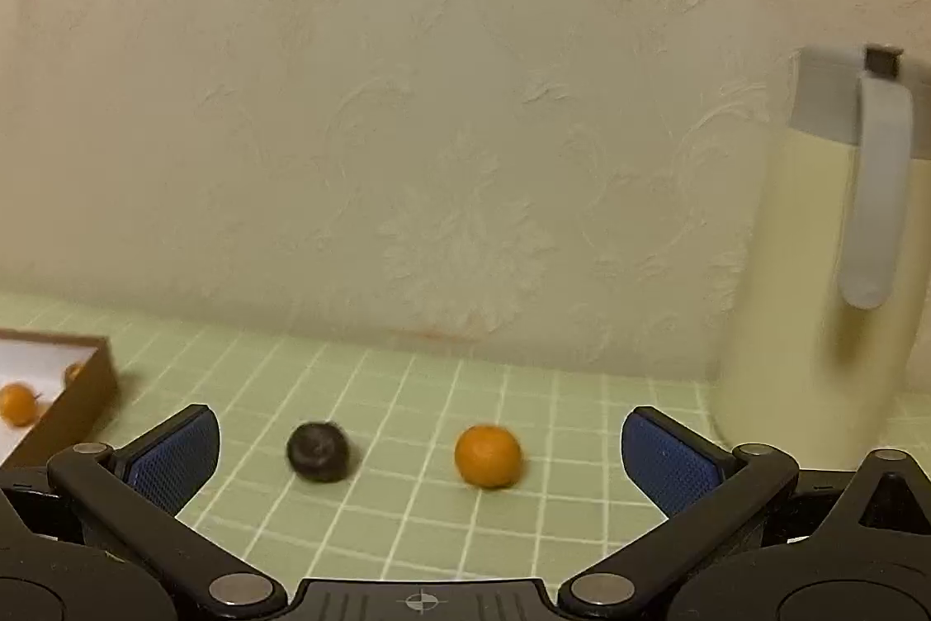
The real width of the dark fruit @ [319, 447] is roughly 40 mm.
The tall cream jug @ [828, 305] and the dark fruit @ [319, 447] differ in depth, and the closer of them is the tall cream jug.
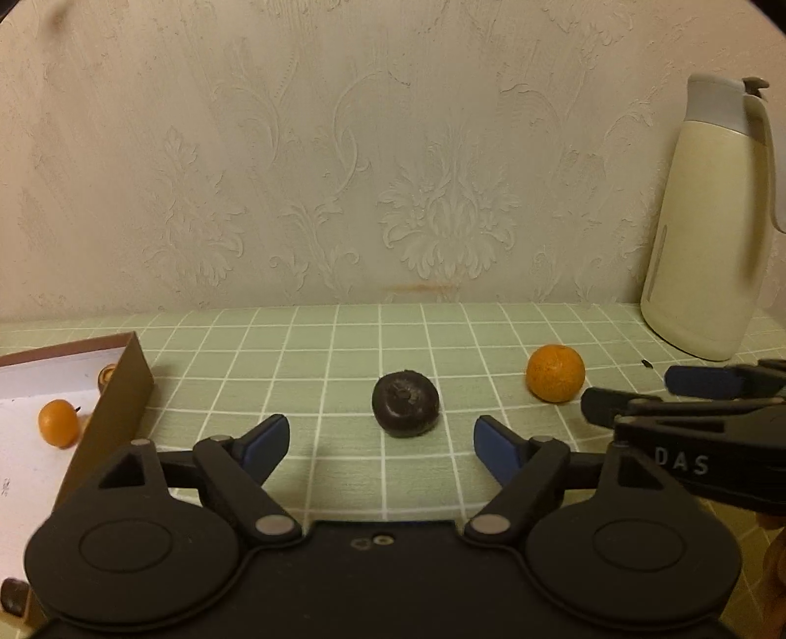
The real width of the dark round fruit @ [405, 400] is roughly 38 mm.
